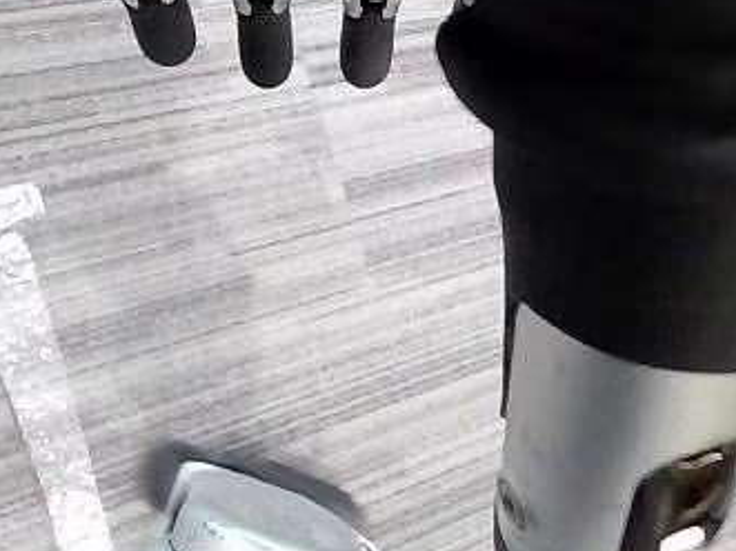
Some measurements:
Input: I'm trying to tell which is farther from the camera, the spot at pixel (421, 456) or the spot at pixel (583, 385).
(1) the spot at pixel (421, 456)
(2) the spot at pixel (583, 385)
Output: 1
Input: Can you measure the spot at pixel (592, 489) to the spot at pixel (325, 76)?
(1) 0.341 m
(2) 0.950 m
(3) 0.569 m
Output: 3
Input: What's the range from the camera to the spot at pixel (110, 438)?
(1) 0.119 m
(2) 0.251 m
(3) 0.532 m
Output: 3
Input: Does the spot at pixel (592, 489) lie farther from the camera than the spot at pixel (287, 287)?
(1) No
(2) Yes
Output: 1
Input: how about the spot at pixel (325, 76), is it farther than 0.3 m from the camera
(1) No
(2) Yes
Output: 2
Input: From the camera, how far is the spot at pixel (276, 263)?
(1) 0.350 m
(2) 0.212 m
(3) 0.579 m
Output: 3
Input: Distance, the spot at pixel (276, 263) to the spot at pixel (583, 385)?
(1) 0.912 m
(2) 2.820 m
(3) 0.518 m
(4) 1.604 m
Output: 3
